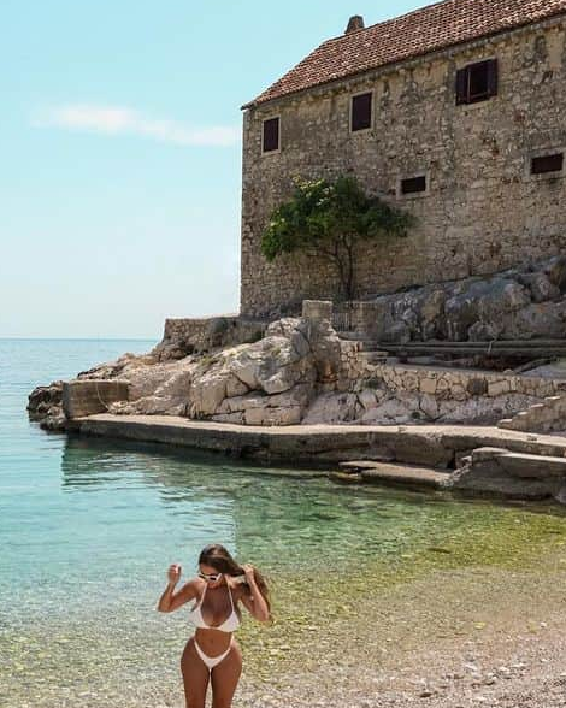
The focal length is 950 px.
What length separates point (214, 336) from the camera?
30032mm

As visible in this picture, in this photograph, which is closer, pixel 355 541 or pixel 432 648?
pixel 432 648

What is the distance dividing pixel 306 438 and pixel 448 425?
9.90 ft

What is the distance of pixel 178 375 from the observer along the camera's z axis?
2789cm

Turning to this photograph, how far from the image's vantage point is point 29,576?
1131 cm

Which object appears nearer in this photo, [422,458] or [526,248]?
[422,458]

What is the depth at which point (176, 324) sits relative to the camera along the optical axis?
3147cm

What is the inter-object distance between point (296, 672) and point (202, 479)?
1186cm

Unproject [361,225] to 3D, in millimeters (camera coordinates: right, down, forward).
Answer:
(2225, -3654, 29669)

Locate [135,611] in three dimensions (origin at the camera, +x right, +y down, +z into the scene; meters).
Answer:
(-1.58, 2.76, 9.84)

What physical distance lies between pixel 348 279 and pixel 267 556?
19.2m

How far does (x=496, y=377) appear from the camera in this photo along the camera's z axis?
2098cm

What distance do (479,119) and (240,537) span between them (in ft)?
57.9

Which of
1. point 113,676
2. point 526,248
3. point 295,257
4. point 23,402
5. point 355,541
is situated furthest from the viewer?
point 23,402

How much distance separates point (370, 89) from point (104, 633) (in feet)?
80.5

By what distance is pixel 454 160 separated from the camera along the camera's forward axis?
28501mm

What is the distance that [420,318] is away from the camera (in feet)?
86.6

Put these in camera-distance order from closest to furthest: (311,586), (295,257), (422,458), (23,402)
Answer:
(311,586) → (422,458) → (295,257) → (23,402)

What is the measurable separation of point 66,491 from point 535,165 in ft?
50.8

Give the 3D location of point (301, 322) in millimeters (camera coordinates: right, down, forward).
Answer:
(410, -722, 24533)

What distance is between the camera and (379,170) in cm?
3036

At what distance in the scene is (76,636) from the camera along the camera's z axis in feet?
28.9

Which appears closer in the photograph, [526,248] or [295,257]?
[526,248]
